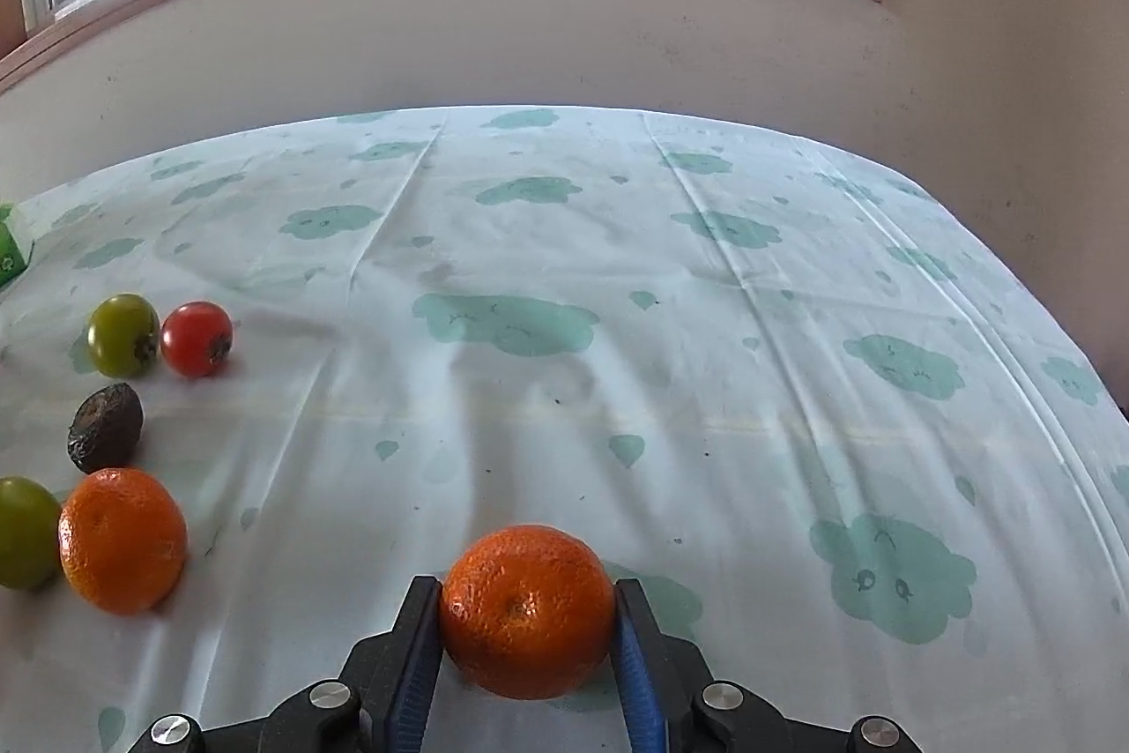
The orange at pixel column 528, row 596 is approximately 3.6 centimeters in width.
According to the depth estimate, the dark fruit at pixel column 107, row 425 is 14.7 centimeters from the camera.
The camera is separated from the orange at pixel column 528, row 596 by 10.3 centimeters.
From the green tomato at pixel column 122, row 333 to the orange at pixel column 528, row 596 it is 19.8 centimeters.
